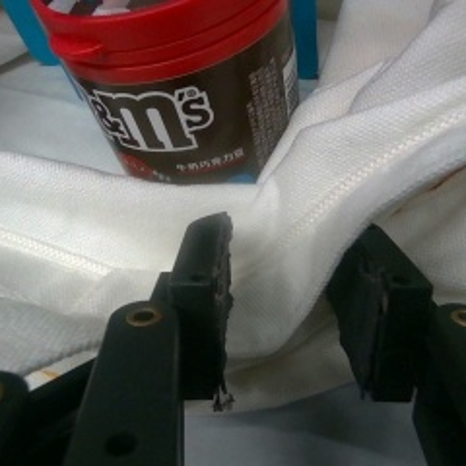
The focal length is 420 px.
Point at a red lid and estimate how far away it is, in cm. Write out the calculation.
Position in the image: (179, 33)
Endpoints: (51, 41), (253, 41)
Size in the image = 253 - 51 = 202 px
True size ≈ 4.6 cm
Distance = focal length * true size / size in the image = 420 * 4.6 / 202 = 9.6 cm
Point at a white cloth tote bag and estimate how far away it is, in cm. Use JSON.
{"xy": [432, 148], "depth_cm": 7.1}
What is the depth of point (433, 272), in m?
0.09
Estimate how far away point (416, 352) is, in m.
0.07
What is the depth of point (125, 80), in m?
0.10
